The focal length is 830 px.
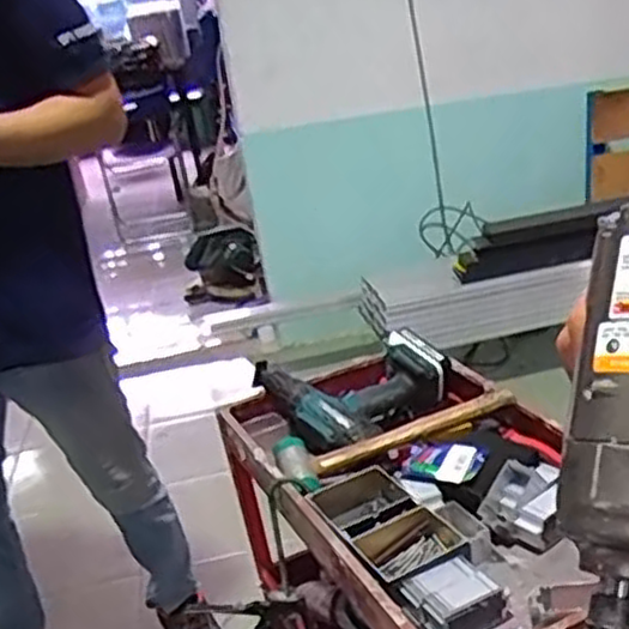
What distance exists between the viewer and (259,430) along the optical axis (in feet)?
3.866

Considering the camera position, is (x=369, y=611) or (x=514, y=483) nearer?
(x=369, y=611)

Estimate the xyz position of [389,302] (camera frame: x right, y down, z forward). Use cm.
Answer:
(22.2, -2.3, 240.4)

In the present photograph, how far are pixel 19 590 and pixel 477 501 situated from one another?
1022mm

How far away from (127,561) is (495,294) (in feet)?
4.120

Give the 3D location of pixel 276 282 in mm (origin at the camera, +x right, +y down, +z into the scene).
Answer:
(-122, -94, 2952)

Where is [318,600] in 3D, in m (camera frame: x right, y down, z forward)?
(0.006, 0.457, 1.274)

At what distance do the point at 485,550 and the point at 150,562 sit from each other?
89.6cm

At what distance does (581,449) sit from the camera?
252 mm

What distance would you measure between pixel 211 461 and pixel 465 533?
5.222ft

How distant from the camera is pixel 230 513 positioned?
2416 millimetres

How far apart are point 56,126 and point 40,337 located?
0.982 ft

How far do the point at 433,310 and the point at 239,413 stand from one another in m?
1.240

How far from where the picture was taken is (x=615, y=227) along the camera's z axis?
10.54 inches

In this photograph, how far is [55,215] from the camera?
50.69 inches

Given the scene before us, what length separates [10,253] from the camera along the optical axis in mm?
1243

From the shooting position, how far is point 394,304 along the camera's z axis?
2.401m

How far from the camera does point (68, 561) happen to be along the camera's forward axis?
79.79 inches

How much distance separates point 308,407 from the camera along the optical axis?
3.768ft
